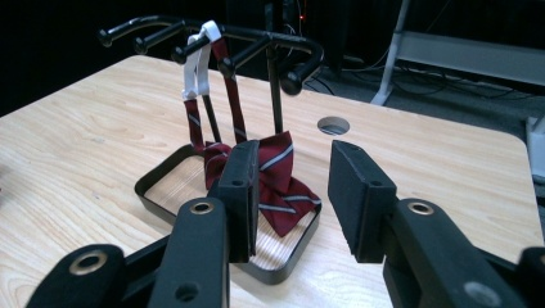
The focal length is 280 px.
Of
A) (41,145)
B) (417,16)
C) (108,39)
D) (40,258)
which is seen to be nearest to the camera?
(108,39)

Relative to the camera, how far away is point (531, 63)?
3.944 ft

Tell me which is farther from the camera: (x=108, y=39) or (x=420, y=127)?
(x=420, y=127)

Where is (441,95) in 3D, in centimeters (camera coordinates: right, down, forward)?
(98.7, -33.9, 161.6)

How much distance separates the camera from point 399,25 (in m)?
1.37

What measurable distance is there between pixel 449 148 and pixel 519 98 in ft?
5.49

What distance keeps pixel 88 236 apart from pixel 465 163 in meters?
0.46

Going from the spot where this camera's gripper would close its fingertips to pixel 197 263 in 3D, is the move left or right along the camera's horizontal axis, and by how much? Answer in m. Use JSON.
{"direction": "left", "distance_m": 0.023}

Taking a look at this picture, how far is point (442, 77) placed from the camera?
1.73 m

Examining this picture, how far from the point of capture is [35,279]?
0.27m

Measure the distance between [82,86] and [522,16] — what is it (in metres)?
1.85

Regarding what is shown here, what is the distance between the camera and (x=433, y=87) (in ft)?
5.53

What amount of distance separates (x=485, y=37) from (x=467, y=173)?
1546 mm

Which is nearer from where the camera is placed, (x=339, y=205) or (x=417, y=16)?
(x=339, y=205)

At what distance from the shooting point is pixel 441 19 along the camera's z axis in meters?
1.48

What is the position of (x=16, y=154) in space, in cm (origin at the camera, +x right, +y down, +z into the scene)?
(-38.9, 0.1, 42.2)

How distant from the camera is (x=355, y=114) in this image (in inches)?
17.62

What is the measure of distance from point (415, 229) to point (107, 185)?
15.30 inches

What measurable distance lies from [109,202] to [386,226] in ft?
1.16

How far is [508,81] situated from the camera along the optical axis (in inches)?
60.79

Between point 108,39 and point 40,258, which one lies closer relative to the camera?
point 108,39

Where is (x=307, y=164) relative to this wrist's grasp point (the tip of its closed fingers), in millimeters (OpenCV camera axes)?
(38, 8, 256)

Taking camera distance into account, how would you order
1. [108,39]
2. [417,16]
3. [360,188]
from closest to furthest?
[360,188] → [108,39] → [417,16]

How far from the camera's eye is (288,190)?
0.901 feet

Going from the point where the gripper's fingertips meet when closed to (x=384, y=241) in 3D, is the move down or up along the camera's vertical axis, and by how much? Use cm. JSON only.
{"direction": "down", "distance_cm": 1.7}

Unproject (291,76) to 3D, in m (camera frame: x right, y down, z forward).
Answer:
(0.010, -0.042, 0.151)

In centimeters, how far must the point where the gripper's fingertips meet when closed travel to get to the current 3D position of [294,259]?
17.1
